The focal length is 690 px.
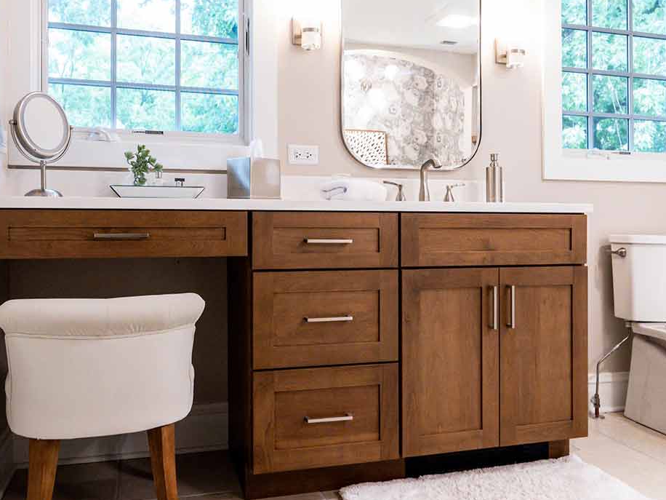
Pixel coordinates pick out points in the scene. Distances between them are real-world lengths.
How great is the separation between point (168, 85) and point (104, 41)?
0.26 m

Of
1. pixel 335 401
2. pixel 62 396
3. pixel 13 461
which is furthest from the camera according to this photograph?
pixel 13 461

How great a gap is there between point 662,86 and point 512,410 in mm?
1907

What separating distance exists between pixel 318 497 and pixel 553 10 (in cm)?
217

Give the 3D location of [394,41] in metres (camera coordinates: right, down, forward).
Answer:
(0.25, -0.82, 2.69)

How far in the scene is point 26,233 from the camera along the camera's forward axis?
186 cm

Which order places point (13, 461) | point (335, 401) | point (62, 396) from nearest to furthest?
point (62, 396) → point (335, 401) → point (13, 461)

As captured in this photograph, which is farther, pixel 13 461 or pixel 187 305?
pixel 13 461

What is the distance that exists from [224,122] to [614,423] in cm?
198

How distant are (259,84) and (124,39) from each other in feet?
1.67

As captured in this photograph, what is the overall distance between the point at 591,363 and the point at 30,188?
2.31m

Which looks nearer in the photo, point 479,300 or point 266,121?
point 479,300

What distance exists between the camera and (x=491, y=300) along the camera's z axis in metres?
2.15

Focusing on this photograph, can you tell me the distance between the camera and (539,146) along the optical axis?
9.41ft

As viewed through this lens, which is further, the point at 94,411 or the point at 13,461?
the point at 13,461

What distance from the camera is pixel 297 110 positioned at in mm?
2609

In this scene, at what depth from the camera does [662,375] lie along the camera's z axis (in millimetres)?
2632

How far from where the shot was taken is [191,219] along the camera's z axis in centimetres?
195

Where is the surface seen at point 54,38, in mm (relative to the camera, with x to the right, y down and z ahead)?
(-960, -741, 2507)

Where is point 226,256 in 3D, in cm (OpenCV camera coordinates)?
(-30, 2, 204)

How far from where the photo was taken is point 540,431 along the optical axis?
2.21 meters

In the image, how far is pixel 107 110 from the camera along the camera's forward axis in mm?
2561

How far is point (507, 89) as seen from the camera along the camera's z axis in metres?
2.82
